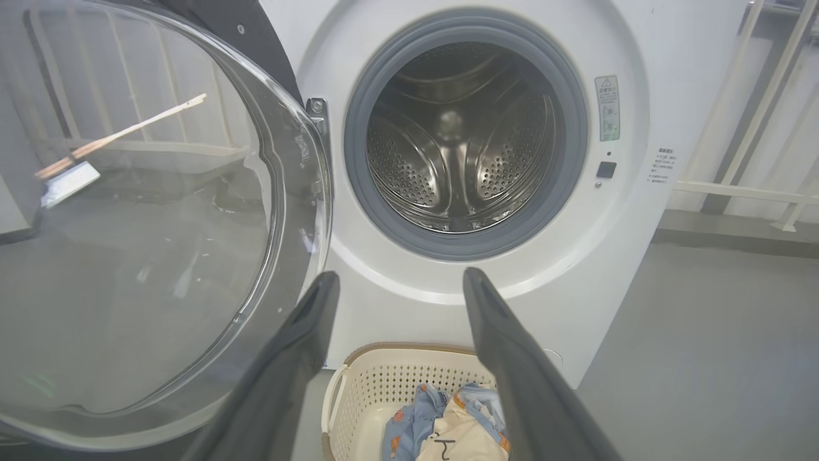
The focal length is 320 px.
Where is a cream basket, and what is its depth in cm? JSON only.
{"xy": [372, 397], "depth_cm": 55.3}
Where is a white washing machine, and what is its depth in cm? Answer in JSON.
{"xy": [614, 268], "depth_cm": 47.0}
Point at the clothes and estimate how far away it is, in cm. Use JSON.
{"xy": [448, 428], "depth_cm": 45.4}
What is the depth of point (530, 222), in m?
0.466
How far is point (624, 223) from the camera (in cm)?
43.9
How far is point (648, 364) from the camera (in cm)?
67.4
